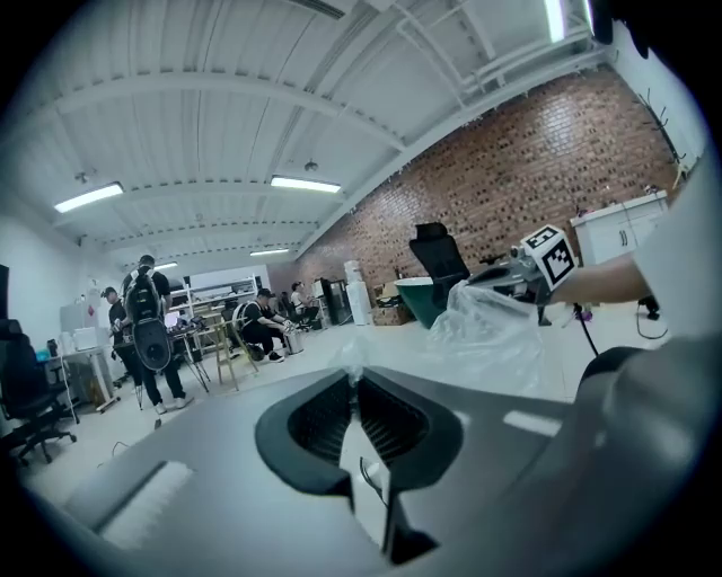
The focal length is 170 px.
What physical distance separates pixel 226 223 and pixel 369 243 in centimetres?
329.7

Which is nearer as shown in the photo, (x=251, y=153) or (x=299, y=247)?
(x=251, y=153)

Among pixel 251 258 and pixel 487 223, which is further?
pixel 251 258

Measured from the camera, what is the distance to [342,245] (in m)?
3.925

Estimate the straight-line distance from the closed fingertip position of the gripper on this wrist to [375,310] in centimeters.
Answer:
282.4

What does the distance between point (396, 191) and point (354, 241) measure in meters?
1.370

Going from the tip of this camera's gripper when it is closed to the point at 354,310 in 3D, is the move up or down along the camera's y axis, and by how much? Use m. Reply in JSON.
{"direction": "down", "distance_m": 0.411}

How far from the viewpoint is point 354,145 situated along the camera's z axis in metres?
2.230

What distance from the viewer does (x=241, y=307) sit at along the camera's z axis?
7.768 feet

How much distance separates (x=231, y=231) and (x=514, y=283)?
4628 millimetres

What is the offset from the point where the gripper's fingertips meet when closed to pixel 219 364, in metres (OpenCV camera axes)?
(-1.610, 0.866, 1.477)

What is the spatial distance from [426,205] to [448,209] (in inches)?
13.40

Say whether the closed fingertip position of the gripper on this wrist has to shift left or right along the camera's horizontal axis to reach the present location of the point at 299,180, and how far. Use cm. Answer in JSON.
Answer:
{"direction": "left", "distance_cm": 83.6}

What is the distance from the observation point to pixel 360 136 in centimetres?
206.4

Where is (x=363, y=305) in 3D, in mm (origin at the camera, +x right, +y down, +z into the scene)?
(151, 365, 3194)

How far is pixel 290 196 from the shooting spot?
3.174m

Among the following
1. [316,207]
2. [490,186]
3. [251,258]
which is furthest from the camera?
[251,258]

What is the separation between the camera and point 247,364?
7.183ft

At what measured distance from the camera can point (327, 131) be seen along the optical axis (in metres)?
1.844

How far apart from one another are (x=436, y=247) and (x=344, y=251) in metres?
2.718

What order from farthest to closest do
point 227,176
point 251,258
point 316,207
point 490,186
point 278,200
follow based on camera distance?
point 251,258 → point 316,207 → point 278,200 → point 227,176 → point 490,186

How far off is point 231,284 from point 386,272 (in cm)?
432.5

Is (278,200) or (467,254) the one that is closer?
(467,254)

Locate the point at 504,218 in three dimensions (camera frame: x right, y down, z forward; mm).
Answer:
(1749, -809, 1545)

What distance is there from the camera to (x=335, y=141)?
2064 millimetres

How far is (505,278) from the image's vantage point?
22.4cm

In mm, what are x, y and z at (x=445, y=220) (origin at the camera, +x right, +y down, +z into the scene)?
(1237, -924, 2119)
